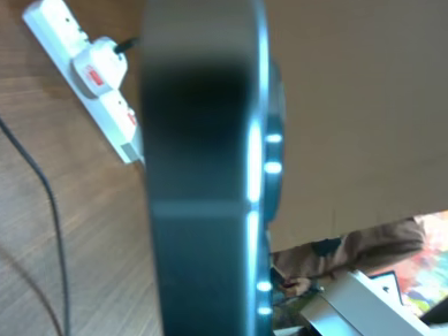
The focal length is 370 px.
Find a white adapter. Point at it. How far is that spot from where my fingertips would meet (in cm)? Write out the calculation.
Where the fingertips would meet: at (223, 328), depth ≈ 9.5 cm
White adapter: at (92, 67), depth ≈ 39.3 cm
Ahead = object depth − fingertip depth = 39.3 − 9.5 = 29.8 cm
Right of the fingertips ≈ -14.1 cm
Down from the fingertips ≈ -17.1 cm
Distance = √(ahead² + right² + down²) = √(29.8² + (-14.1)² + (-17.1)²) = 37.1 cm
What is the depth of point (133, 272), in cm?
44.8
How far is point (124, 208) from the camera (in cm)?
46.6
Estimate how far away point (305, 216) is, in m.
0.97
